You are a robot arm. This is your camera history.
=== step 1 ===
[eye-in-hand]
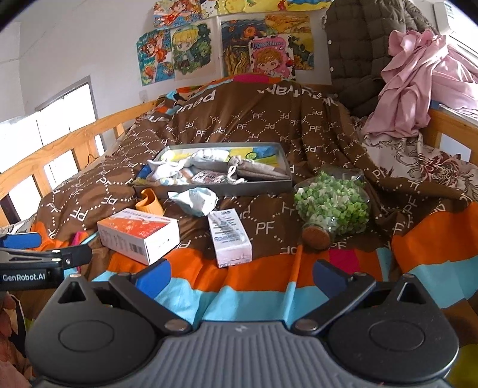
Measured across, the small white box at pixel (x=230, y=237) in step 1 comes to five centimetres.
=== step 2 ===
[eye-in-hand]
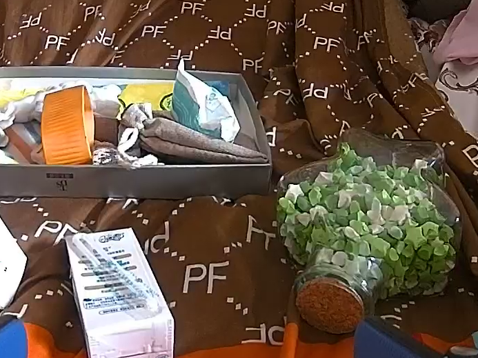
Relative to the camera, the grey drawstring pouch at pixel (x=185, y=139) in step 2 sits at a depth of forty-four centimetres.
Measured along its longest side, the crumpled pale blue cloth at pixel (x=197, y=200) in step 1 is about seven centimetres.
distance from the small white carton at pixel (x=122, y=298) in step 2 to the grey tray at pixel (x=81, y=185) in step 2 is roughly fifteen centimetres
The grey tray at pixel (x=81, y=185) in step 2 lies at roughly forty-three centimetres from the camera.
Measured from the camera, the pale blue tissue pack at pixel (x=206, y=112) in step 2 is forty-six centimetres away.
